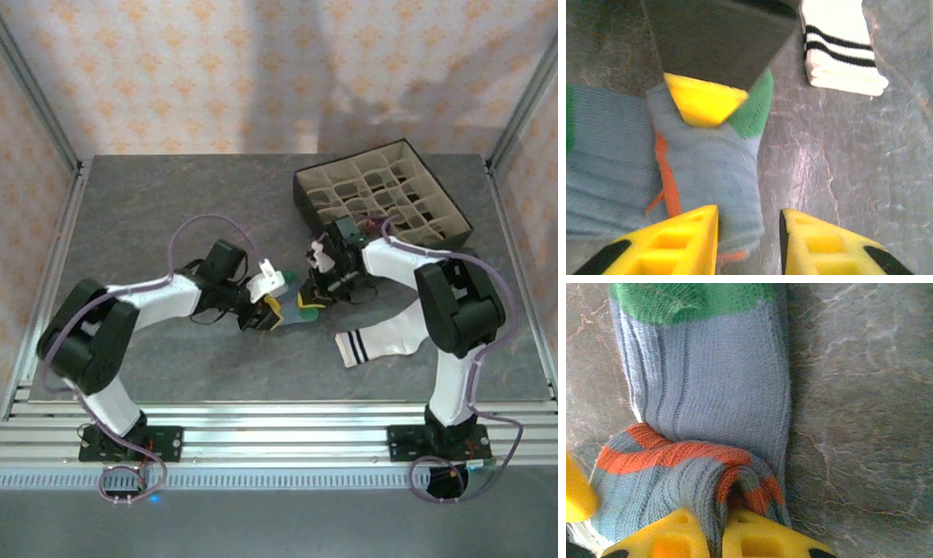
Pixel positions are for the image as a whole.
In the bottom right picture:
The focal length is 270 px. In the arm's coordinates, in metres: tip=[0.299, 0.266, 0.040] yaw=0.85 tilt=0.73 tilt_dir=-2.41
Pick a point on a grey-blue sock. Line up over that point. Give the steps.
Grey-blue sock: pixel (708, 394)
Where the gripper would land: (757, 488)
Error right in the image ≈ -0.015 m
Error up in the image ≈ 0.040 m
Image right, in the arm's axes = (cos(yaw), sin(yaw)) = (cos(0.85), sin(0.85)) = (0.660, 0.751)
Image up, in the arm's axes = (-sin(yaw), cos(yaw)) = (-0.751, 0.660)
Move = error right * image right + error up * image up = -0.015 * (0.660, 0.751) + 0.040 * (-0.751, 0.660) = (-0.040, 0.015) m
Target = tip + move = (0.299, 0.266) + (-0.040, 0.015) = (0.259, 0.281) m
Distance to move = sqrt((-0.040)^2 + 0.015^2) = 0.043 m
Lined up already (within 0.02 m)? 0.043 >= 0.02, so no
